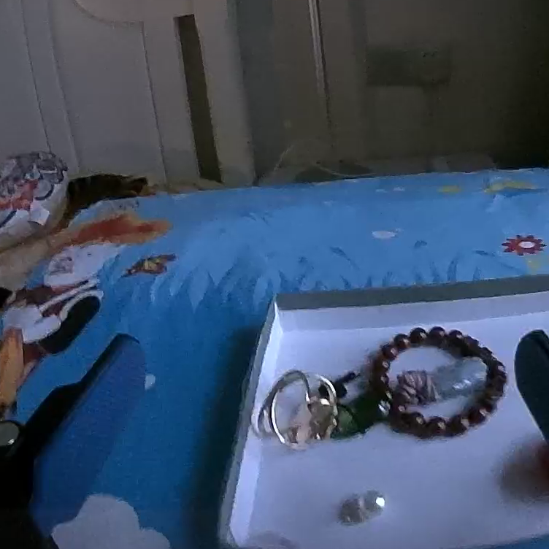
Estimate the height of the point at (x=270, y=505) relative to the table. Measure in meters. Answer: 0.000 m.
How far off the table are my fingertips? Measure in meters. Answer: 0.120 m.
